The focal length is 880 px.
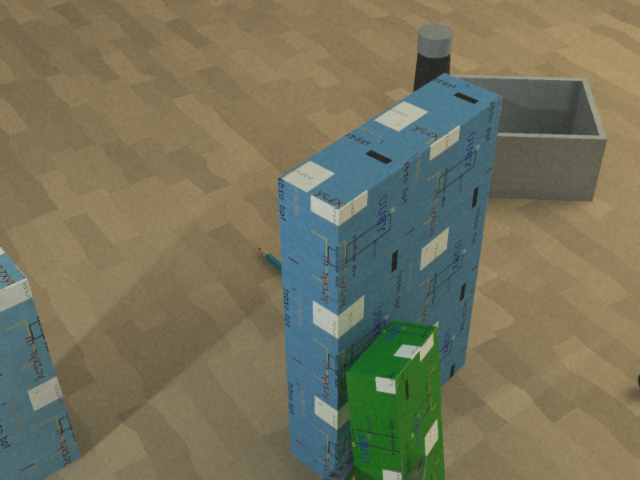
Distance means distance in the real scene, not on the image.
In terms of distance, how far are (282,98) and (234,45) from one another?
18.0cm

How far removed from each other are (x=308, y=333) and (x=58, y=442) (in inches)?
10.04

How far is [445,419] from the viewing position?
0.81 metres

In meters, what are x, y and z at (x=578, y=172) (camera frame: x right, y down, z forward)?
(0.304, -0.080, 1.031)

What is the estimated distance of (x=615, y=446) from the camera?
2.563 ft

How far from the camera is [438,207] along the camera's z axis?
663 mm

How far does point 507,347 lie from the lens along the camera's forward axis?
875 mm

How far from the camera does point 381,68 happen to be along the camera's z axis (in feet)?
4.31

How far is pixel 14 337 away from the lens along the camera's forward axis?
659 millimetres

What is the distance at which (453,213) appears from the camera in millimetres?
687

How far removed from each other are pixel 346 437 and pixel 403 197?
0.724ft

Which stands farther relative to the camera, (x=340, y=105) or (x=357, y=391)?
(x=340, y=105)

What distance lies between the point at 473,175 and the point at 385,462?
9.05 inches

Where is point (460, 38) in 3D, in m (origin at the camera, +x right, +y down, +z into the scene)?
(0.222, -0.318, 1.384)

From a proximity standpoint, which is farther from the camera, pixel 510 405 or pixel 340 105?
pixel 340 105

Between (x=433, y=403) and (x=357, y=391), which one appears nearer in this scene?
(x=357, y=391)

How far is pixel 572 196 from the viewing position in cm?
105.4
